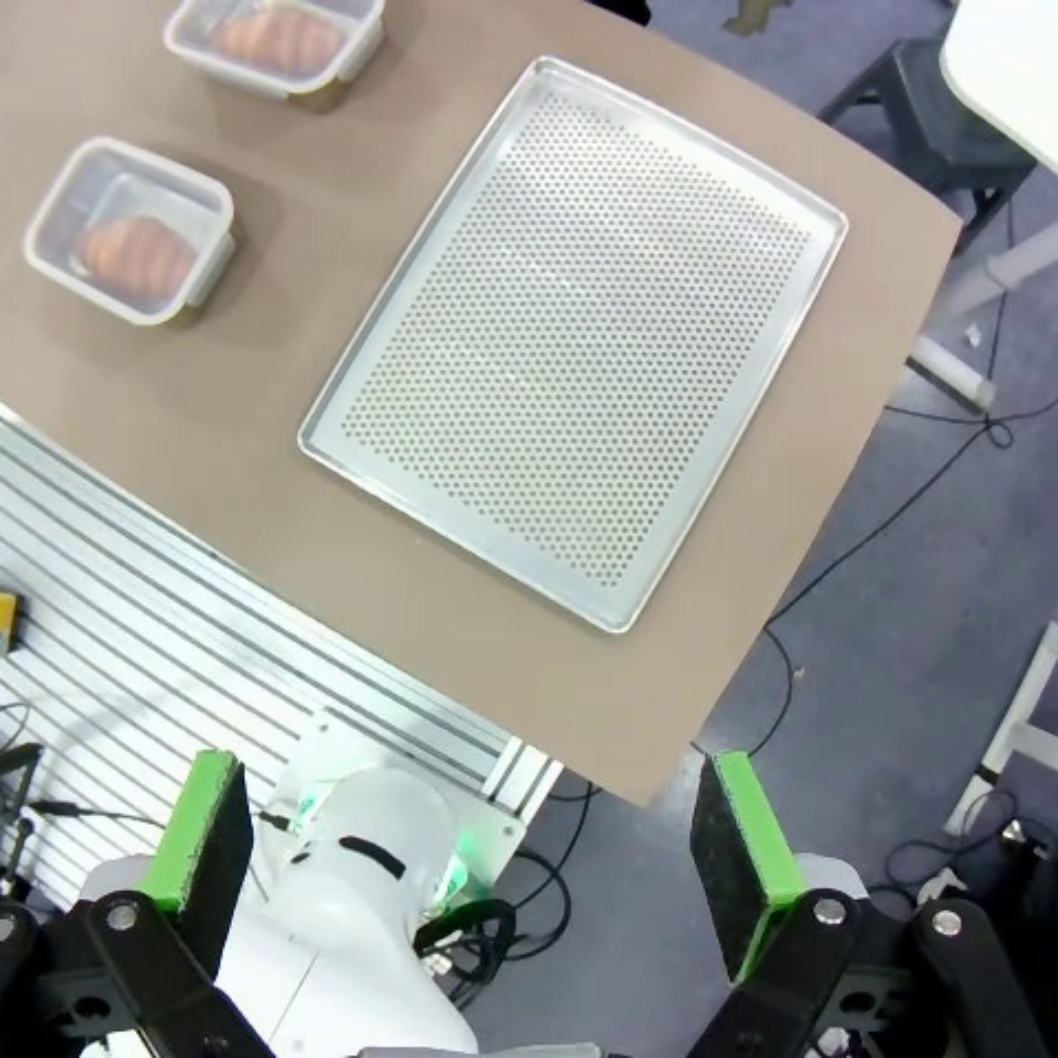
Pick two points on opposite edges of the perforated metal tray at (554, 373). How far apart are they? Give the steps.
Physical span: about 30.8 cm
Edge pixels: (415, 239), (741, 432)
Apparent span = sqrt((741 - 415)^2 + (432 - 239)^2) = 379 px
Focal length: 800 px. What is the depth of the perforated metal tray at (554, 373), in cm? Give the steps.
Depth = focal length * physical span / apparent span = 800 * 30.8 / 379 = 65.0 cm
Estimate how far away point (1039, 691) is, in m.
1.39
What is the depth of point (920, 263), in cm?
59.8
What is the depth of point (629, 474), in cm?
62.2
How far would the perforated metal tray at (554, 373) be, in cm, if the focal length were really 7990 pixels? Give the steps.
Depth = focal length * physical span / apparent span = 7990 * 30.8 / 379 = 649.3 cm
